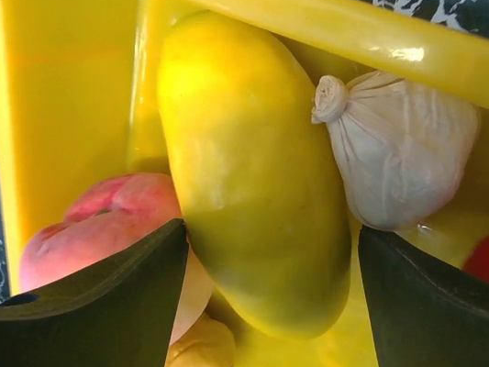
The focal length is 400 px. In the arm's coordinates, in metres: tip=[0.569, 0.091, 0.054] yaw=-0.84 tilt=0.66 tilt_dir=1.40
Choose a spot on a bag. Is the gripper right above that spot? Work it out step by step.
Bag: pixel (401, 127)
Going straight down, the gripper lands at: (271, 224)
Offset right in the picture: about 0.044 m
Offset up in the picture: about 0.046 m
Picture right, in the arm's axes = (cos(yaw), sin(yaw)) = (cos(-0.84), sin(-0.84)) = (0.667, -0.745)
Picture up, in the arm's axes = (-sin(yaw), cos(yaw)) = (0.745, 0.667)
Move = offset right * picture right + offset up * picture up = 0.044 * (0.667, -0.745) + 0.046 * (0.745, 0.667) = (0.064, -0.002) m
Target = tip + move = (0.569, 0.091) + (0.064, -0.002) = (0.633, 0.089) m
Length of the move = sqrt(0.064^2 + (-0.002)^2) = 0.064 m
Lined up (within 0.02 m)? 0.064 >= 0.02, so no
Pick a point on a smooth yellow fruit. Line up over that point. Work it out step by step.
Smooth yellow fruit: pixel (258, 183)
Going straight down, the gripper lands at: (271, 224)
Offset right in the picture: about 0.005 m (measured parallel to the ground, though from here the point appears left of the landing spot)
Offset up in the picture: about 0.025 m
Picture right, in the arm's axes = (cos(yaw), sin(yaw)) = (cos(-0.84), sin(-0.84)) = (0.667, -0.745)
Picture up, in the arm's axes = (-sin(yaw), cos(yaw)) = (0.745, 0.667)
Move = offset right * picture right + offset up * picture up = 0.005 * (0.667, -0.745) + 0.025 * (0.745, 0.667) = (0.022, 0.013) m
Target = tip + move = (0.569, 0.091) + (0.022, 0.013) = (0.591, 0.104) m
Length of the move = sqrt(0.022^2 + 0.013^2) = 0.026 m
Lined up before moving (within 0.02 m)? 0.026 >= 0.02, so no
